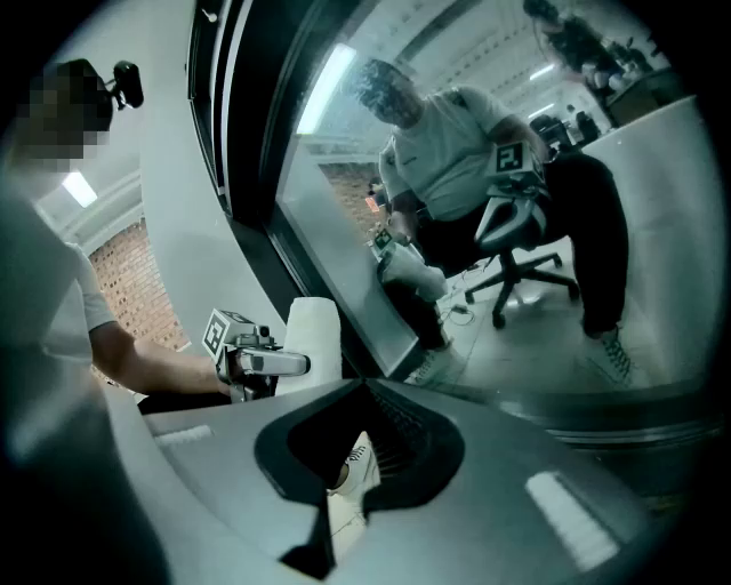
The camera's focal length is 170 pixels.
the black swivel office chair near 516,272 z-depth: 74 cm
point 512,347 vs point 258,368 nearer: Point 258,368
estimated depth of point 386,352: 70 cm
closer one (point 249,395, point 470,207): Point 249,395
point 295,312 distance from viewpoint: 22 cm
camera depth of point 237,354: 21 cm
